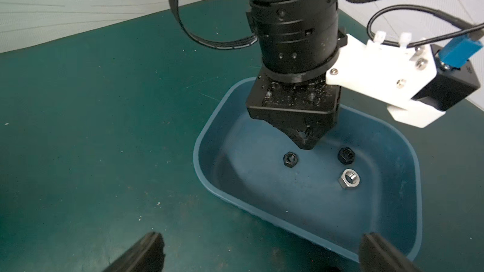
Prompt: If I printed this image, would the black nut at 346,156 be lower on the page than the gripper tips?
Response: no

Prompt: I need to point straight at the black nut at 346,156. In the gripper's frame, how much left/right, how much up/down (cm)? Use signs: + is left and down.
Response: (-13.1, 8.4)

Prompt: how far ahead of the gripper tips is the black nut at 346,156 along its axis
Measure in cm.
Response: 19.6

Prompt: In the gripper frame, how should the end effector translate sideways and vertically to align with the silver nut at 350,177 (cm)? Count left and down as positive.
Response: (-12.9, 9.8)

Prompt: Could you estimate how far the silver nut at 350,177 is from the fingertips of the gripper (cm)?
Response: 23.3

